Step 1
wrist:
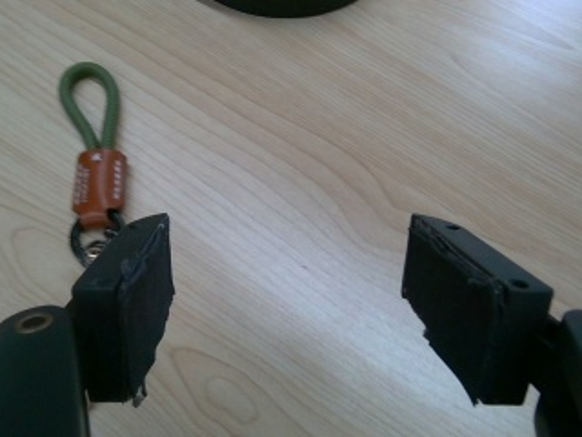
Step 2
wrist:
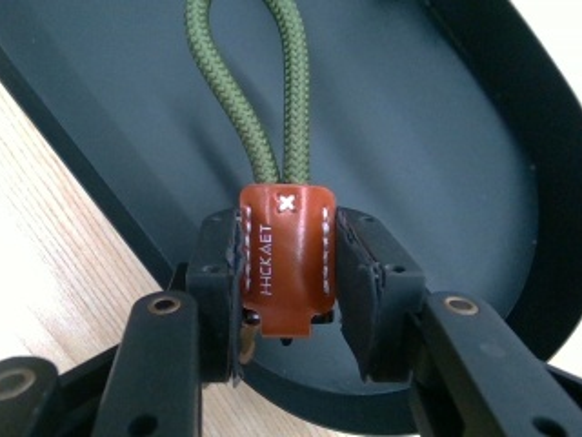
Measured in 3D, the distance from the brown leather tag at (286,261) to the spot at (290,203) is 1.4 centimeters.
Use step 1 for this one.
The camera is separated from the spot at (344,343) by 17.9 centimeters.
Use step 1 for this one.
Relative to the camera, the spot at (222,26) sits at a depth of 24.3 centimeters.
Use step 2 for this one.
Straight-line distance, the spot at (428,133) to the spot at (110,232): 13.5 centimeters.
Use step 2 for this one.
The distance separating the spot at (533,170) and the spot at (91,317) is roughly 18.9 centimeters.
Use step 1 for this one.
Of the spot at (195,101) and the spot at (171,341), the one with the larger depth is the spot at (195,101).
